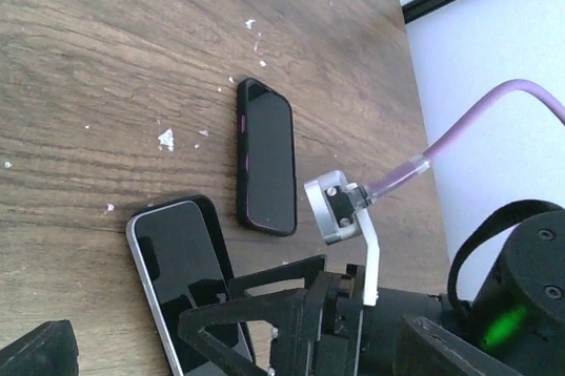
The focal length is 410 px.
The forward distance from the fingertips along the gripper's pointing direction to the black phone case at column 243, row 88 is 332 mm.
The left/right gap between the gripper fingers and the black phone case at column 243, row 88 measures 10 mm right.
